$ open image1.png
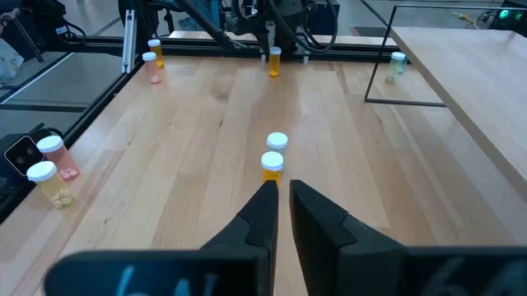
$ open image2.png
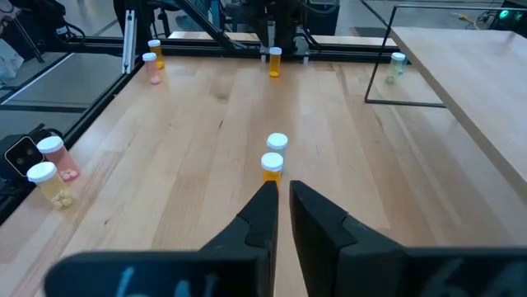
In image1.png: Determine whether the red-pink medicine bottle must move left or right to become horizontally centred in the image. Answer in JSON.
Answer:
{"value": "right"}
